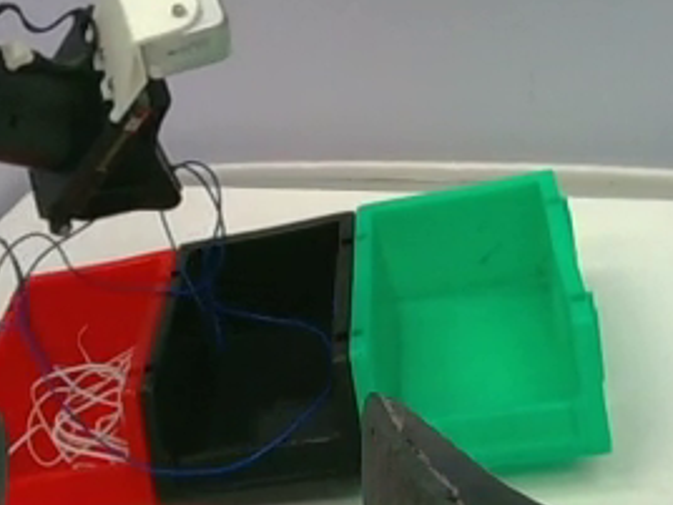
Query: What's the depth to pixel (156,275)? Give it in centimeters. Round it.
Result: 66 centimeters.
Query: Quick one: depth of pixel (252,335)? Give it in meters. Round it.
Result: 0.67 meters.
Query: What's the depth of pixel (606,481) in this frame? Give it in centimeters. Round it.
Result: 51 centimeters.
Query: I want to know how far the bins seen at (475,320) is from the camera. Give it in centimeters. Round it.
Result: 63 centimeters.
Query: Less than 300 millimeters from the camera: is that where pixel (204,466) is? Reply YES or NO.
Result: NO.
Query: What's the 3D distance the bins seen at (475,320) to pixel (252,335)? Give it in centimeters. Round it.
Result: 15 centimeters.
